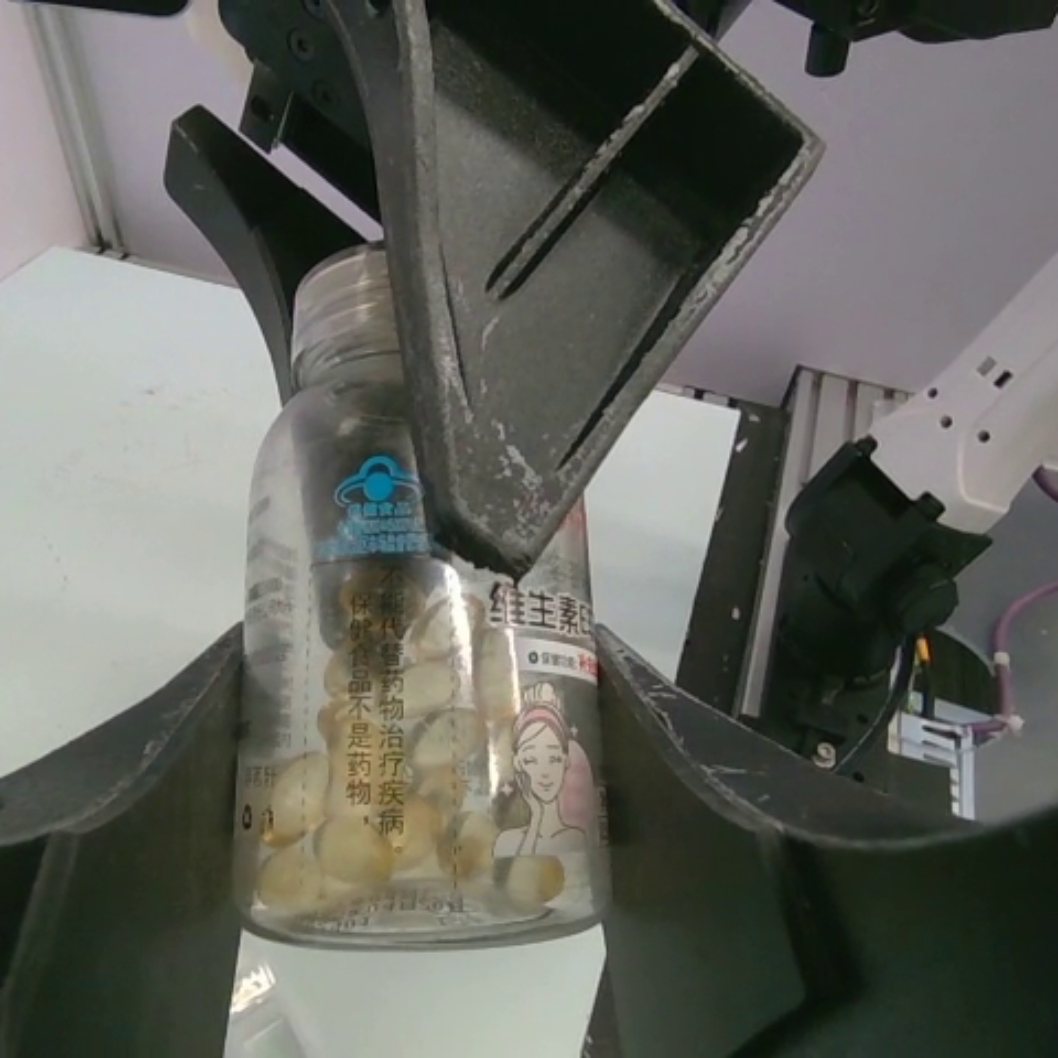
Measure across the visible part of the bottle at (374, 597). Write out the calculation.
Actual size ≈ 4.7 cm
Opposite edges: (247, 597), (589, 597)
Apparent size = 589 - 247 = 342 px
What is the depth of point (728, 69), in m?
0.124
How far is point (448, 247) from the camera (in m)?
0.112
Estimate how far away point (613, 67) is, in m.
0.129
